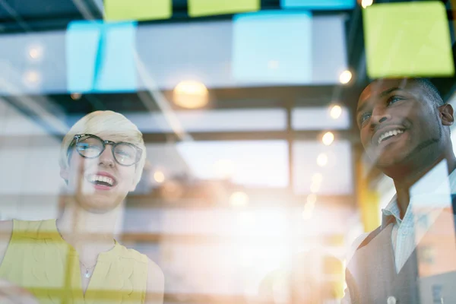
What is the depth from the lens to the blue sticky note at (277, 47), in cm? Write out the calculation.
Edge pixels: (232, 47), (311, 47)
Actual span across the view ≈ 8.9 cm
Span in pixels = 311 − 232 = 79 px
Focal length ≈ 520 px
Distance from the camera = focal length × actual span ÷ span in pixels = 520 × 8.9 ÷ 79 = 58.6 cm
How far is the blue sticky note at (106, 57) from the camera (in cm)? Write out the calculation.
Edge pixels: (66, 57), (134, 57)
Actual span across the view ≈ 7.4 cm
Span in pixels = 134 − 66 = 68 px
Distance from the camera = focal length × actual span ÷ span in pixels = 520 × 7.4 ÷ 68 = 56.6 cm
